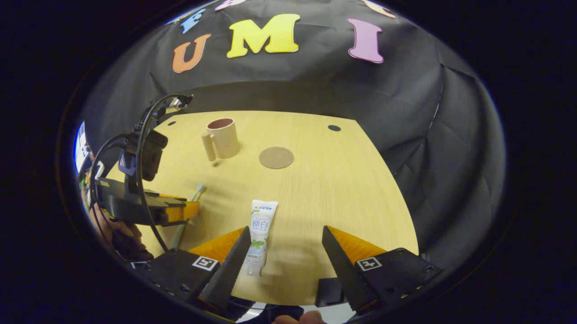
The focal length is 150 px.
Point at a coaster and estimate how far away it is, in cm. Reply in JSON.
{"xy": [275, 158], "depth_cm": 36.8}
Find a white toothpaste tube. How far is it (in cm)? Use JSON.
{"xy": [263, 209], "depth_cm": 23.2}
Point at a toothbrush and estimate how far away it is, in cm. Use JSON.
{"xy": [201, 188], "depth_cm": 26.7}
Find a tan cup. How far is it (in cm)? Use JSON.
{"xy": [219, 137], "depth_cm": 31.2}
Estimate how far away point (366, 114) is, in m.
0.582
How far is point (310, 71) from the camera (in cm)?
49.1
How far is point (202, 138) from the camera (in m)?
0.274
